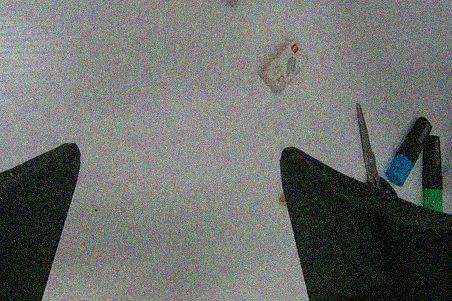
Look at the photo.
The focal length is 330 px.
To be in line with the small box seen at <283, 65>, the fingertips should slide 10.3 cm to the right.
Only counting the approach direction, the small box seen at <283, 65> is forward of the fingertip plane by 18.1 cm.
